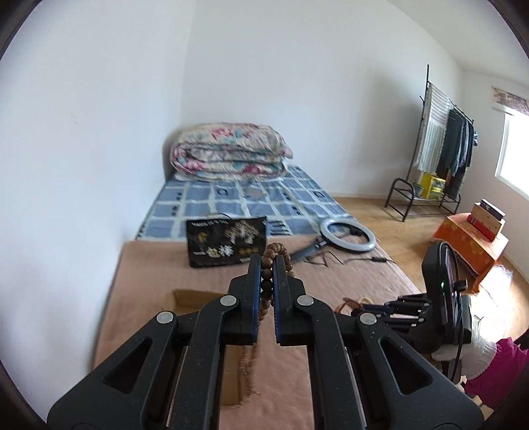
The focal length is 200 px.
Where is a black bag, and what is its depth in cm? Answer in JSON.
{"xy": [226, 241], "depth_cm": 57.0}
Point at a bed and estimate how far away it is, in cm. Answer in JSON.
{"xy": [347, 275], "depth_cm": 61.0}
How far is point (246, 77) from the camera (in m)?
1.358
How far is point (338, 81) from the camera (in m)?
1.496
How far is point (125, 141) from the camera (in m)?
0.549
